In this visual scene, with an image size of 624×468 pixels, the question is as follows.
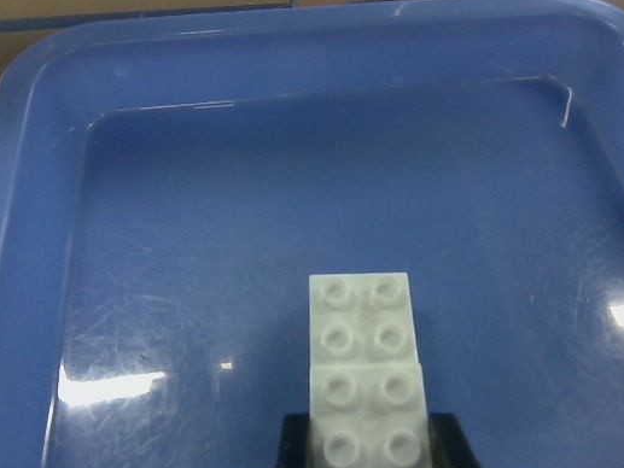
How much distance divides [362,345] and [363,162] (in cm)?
9.4

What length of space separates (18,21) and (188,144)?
0.425 feet

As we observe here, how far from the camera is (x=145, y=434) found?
0.174m

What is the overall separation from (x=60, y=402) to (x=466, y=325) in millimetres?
136

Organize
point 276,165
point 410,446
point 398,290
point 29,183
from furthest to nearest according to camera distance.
point 276,165 > point 29,183 > point 398,290 > point 410,446

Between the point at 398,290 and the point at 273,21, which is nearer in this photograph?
the point at 398,290

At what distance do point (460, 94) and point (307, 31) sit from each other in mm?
75

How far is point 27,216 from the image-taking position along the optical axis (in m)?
0.200

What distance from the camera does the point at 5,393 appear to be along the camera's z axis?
0.550ft

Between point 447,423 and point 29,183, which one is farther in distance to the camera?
point 29,183

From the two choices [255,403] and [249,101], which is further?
[249,101]

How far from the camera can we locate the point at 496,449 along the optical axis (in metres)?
0.170

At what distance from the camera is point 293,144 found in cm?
24.2

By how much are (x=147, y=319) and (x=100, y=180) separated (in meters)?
0.069

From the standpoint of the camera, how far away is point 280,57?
245mm

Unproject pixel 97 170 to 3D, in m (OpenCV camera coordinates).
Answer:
(-0.088, -0.026, 0.234)

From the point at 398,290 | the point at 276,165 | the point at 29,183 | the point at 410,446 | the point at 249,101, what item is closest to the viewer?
the point at 410,446

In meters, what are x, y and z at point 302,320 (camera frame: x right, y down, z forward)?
(-0.003, 0.030, 0.195)

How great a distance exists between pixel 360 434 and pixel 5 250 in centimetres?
12.6

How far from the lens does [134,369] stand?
18.6 centimetres

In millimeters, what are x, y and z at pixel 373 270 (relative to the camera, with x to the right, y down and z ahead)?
(23, 14, 206)

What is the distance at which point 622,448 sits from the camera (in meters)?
0.169

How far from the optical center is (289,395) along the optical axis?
18.0 centimetres
